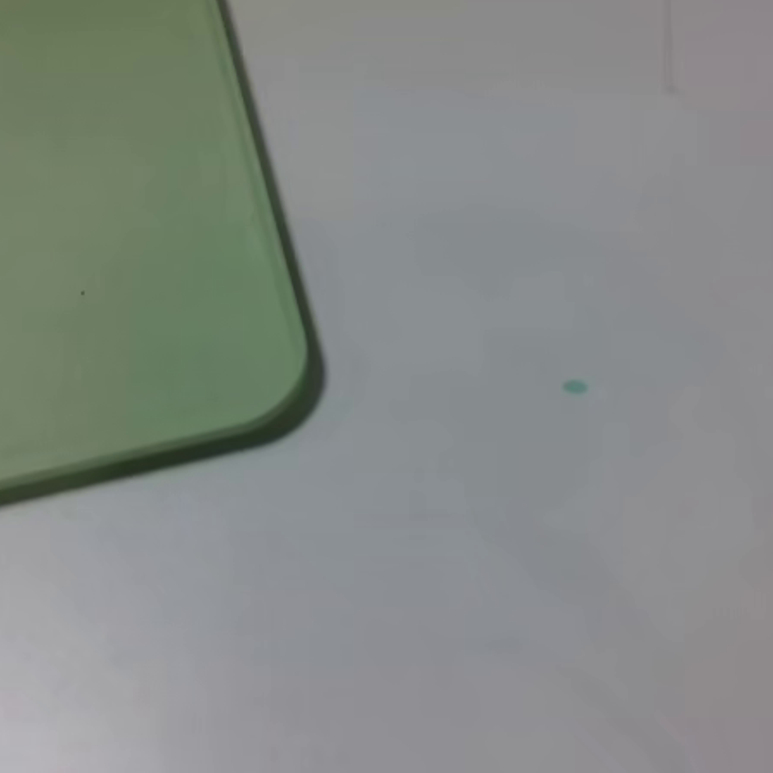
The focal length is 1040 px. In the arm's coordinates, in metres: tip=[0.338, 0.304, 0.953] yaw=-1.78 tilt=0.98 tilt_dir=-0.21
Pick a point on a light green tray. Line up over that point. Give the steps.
Light green tray: at (11, 204)
Spot straight below the gripper: below the picture
Error right in the picture: about -0.157 m
Error up in the picture: about 0.274 m
Picture right, in the arm's axes = (cos(yaw), sin(yaw)) = (cos(-1.78), sin(-1.78)) = (-0.208, -0.978)
Picture up, in the arm's axes = (-sin(yaw), cos(yaw)) = (0.978, -0.208)
Move = error right * picture right + error up * picture up = -0.157 * (-0.208, -0.978) + 0.274 * (0.978, -0.208) = (0.301, 0.097) m
New position = tip + move = (0.338, 0.304) + (0.301, 0.097) = (0.639, 0.401) m
Distance to move = sqrt(0.301^2 + 0.097^2) = 0.316 m
Lined up to begin with (within 0.02 m)? 0.316 >= 0.02, so no
